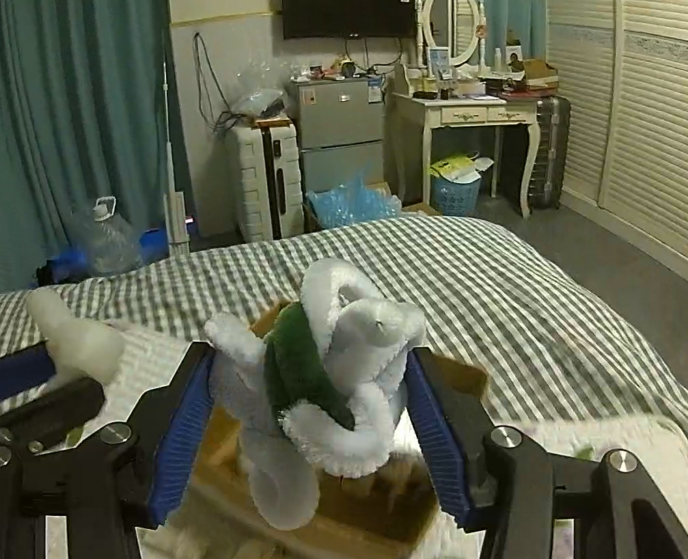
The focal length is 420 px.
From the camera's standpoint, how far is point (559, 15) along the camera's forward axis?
1978 mm

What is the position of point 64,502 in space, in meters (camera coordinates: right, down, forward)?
(-0.051, 0.044, 0.058)

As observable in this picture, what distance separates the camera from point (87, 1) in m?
1.406

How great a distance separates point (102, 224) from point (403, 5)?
182.8 cm

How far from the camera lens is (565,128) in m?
2.103

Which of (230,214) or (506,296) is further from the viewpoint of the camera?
(230,214)

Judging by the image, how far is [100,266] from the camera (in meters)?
1.516

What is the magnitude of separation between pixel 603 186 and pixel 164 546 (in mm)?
2602

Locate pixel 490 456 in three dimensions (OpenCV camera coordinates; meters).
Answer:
(0.029, 0.035, 0.075)

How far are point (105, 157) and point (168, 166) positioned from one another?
366 millimetres

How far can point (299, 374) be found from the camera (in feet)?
0.316

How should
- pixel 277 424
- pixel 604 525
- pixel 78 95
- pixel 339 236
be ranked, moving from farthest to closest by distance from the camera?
pixel 78 95, pixel 339 236, pixel 277 424, pixel 604 525

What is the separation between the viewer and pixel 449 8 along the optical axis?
192.1 cm

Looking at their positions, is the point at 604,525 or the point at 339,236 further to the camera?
the point at 339,236

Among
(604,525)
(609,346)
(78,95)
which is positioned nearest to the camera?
(604,525)

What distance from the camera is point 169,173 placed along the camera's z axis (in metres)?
1.925

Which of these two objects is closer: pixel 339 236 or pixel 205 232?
pixel 339 236

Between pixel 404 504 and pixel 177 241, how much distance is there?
1912 mm

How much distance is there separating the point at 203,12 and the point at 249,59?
1.118 ft

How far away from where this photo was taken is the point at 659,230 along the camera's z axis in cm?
177.9

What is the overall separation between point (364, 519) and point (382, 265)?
0.396 metres

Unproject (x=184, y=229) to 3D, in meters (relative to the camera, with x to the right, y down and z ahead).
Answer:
(-0.790, -0.243, 1.978)

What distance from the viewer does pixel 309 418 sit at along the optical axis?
0.299 ft
